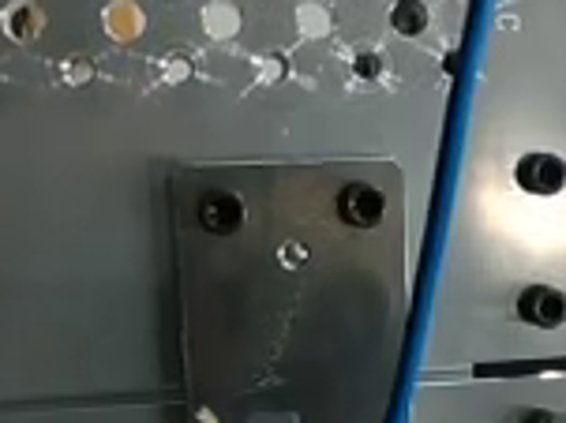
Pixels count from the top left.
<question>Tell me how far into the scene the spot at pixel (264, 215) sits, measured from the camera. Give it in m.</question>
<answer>0.244</answer>
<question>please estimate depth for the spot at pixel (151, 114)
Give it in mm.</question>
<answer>246</answer>
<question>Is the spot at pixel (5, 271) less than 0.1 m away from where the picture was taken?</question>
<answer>no</answer>
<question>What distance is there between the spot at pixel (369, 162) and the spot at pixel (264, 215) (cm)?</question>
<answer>2.5</answer>
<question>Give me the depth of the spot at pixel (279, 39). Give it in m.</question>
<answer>0.247</answer>
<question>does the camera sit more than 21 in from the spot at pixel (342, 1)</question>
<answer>no</answer>
